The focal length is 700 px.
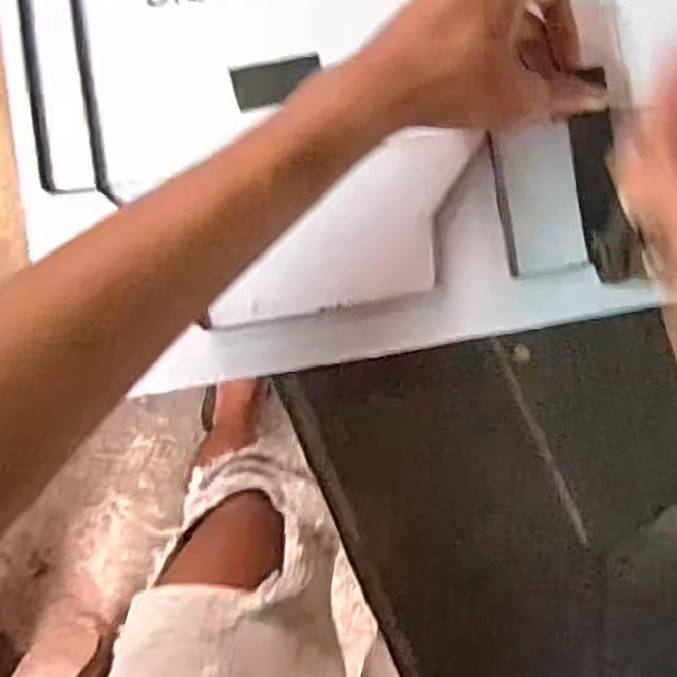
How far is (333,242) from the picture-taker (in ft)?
1.233

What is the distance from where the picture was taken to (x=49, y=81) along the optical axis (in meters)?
0.377

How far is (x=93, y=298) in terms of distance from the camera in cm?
23.9

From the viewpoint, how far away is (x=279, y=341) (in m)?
0.390

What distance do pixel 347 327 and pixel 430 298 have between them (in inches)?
1.80

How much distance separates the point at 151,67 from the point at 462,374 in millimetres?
236

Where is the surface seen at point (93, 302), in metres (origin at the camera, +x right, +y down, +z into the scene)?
(-0.071, -0.015, 0.239)

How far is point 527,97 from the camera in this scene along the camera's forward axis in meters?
0.339

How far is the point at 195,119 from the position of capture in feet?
1.228

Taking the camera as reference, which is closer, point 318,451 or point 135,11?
point 135,11

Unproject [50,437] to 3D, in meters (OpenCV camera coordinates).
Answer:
(-0.088, 0.026, 0.267)

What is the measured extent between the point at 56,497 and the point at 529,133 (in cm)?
108.8

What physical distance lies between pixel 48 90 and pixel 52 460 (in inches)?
7.99

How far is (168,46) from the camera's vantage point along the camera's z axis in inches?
14.60

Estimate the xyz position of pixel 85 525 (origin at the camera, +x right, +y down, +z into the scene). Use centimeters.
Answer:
(-35.9, 25.5, 127.7)

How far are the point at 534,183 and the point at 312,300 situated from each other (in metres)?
0.132

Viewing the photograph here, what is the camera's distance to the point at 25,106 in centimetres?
38.2

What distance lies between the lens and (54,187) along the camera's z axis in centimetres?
38.8

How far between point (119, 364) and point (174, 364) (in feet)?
0.392
